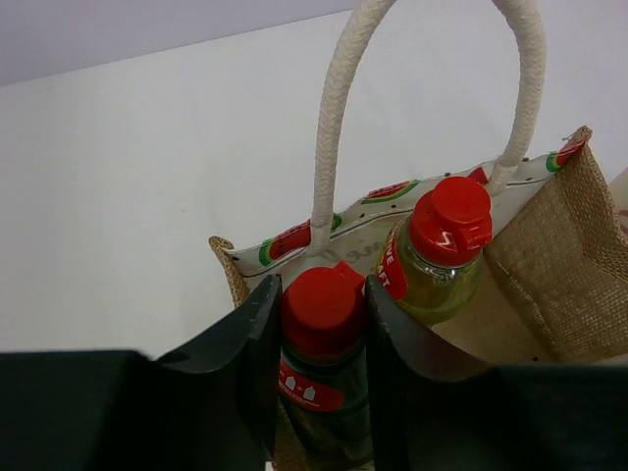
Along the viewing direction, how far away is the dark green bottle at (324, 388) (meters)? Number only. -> 0.140
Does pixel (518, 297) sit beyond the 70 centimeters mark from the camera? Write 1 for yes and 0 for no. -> 0
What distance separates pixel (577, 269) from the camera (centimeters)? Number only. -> 21.8
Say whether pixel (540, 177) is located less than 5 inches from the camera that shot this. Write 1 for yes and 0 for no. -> 0
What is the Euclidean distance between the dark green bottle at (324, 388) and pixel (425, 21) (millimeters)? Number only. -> 526
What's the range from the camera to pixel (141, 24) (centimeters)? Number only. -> 46.4
